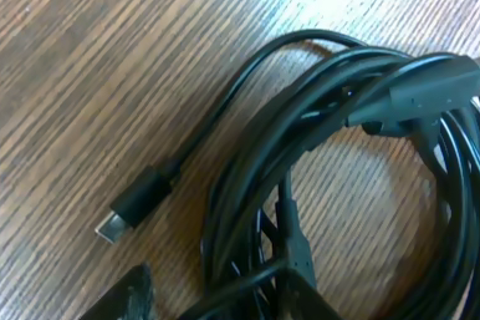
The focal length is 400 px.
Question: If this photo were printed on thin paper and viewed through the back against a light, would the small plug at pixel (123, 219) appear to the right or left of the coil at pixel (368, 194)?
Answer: right

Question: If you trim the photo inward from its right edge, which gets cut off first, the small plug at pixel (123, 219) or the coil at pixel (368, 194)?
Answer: the coil

